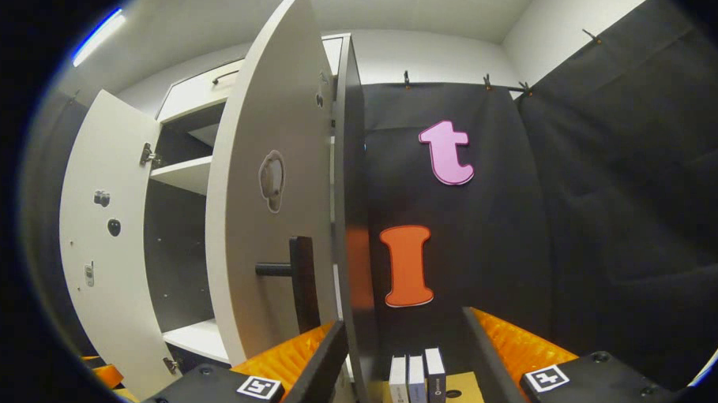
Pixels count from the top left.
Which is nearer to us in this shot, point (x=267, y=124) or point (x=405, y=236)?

point (x=267, y=124)

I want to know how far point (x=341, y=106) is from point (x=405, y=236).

approx. 52.5 centimeters

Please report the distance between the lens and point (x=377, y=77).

approx. 136.2 centimeters

